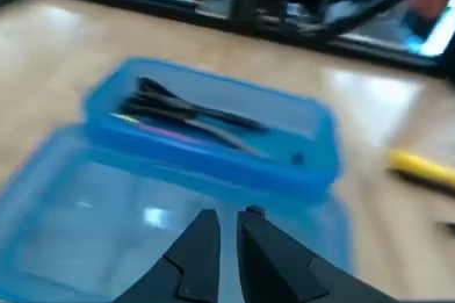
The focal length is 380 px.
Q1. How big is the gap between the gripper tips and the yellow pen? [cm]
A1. 34.5

